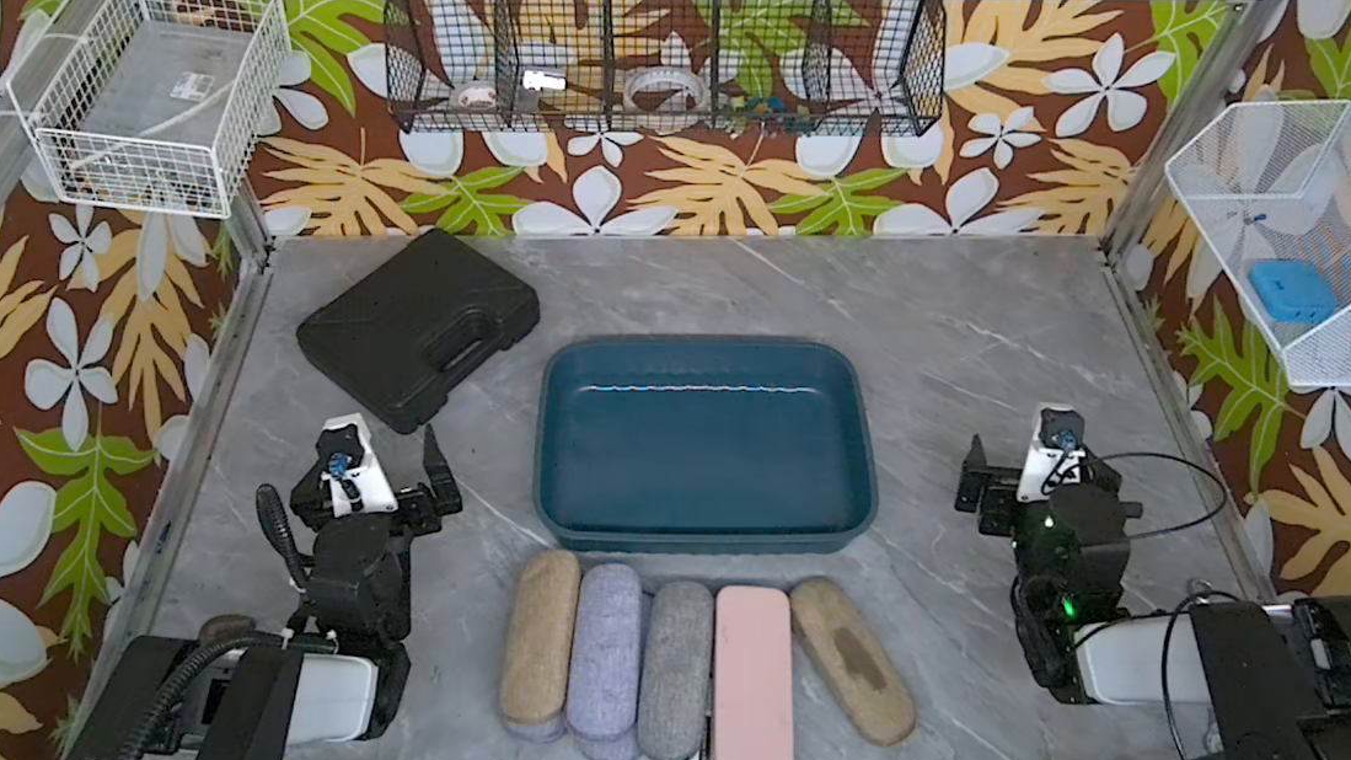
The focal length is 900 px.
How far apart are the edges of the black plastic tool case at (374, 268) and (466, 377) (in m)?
0.186
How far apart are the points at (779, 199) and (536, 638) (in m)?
0.670
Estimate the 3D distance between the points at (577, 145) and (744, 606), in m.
0.610
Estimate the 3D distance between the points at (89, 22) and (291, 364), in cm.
42.4
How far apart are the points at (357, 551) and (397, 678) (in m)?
0.111
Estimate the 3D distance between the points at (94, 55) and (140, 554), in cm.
52.7
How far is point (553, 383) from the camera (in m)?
1.009
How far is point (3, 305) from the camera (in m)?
0.769
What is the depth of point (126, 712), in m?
0.467
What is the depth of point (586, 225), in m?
1.256
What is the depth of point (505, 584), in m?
0.924
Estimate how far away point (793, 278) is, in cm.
119.2
